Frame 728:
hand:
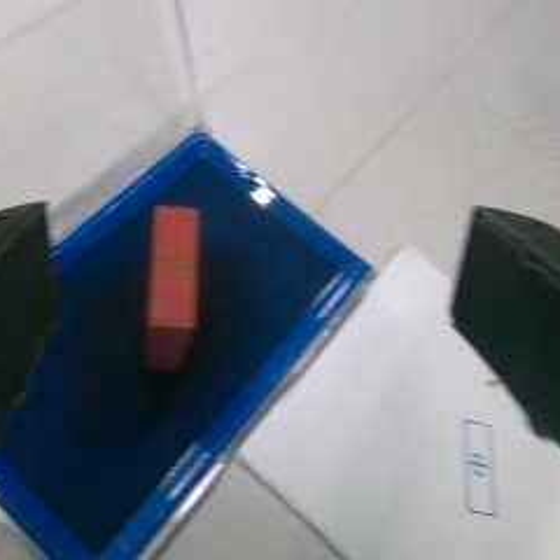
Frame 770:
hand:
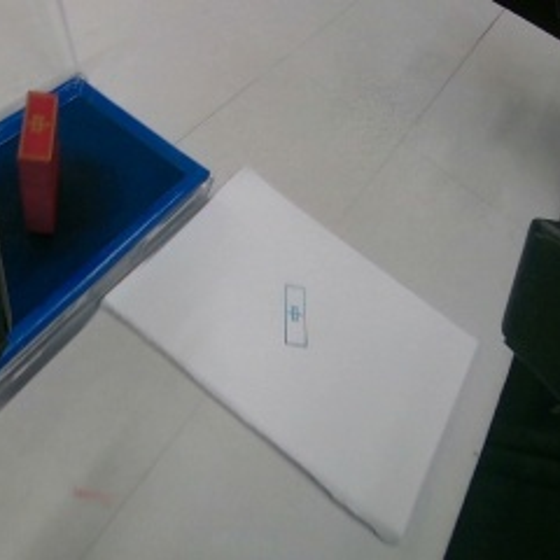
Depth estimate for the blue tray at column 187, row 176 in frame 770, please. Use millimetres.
The distance between the lens and the blue tray at column 187, row 176 in frame 770 is 233 millimetres.
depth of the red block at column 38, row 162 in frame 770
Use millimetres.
The camera sees the red block at column 38, row 162 in frame 770 at a depth of 165 millimetres.
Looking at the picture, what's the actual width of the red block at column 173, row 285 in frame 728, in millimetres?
To grasp the red block at column 173, row 285 in frame 728, the gripper must open about 12 millimetres.
